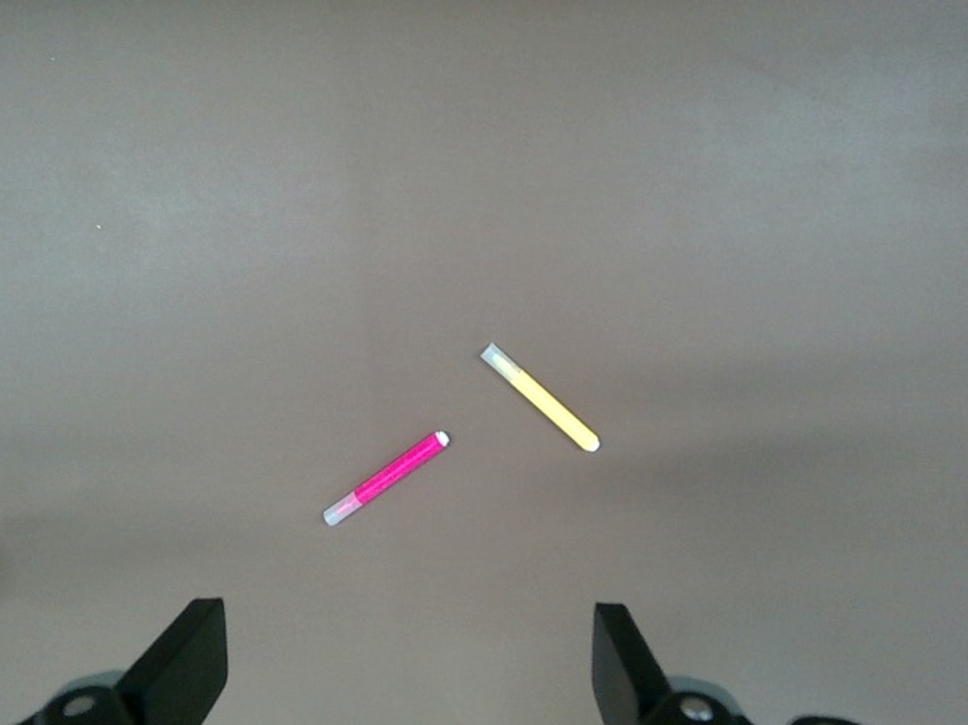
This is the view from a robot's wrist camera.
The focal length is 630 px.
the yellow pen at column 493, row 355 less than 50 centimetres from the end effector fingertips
yes
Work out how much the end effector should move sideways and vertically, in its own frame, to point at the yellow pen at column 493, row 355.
4.6 centimetres right, then 4.5 centimetres up
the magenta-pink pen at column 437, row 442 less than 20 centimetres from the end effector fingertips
no
